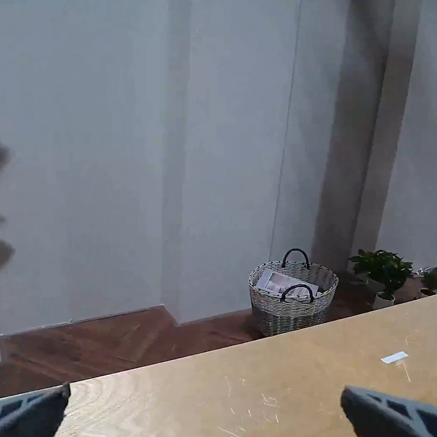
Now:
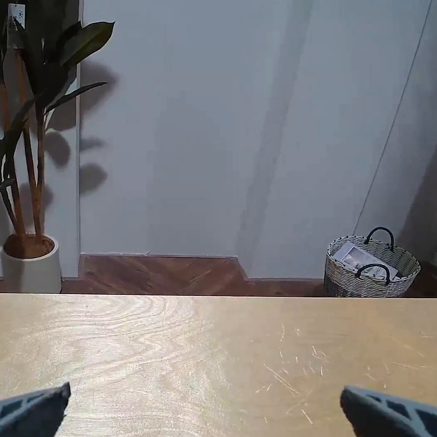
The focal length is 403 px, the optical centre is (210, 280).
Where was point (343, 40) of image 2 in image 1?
[223, 81]
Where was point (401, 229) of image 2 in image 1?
[312, 246]
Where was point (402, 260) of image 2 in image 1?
[320, 276]
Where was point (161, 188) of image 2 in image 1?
[72, 252]
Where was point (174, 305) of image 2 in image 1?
[111, 385]
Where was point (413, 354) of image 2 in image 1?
[359, 375]
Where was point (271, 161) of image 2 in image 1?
[177, 207]
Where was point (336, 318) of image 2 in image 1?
[277, 358]
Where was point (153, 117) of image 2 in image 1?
[51, 183]
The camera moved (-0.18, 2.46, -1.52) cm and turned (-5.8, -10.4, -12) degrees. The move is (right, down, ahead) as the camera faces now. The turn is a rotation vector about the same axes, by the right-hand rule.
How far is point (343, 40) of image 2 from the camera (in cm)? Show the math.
In image 1: (223, 81)
Lens distortion: too large to triangulate
Depth ≈ 145.2 cm
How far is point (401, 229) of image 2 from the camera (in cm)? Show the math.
In image 1: (312, 246)
Lens distortion: too large to triangulate
Depth ≈ 228.8 cm
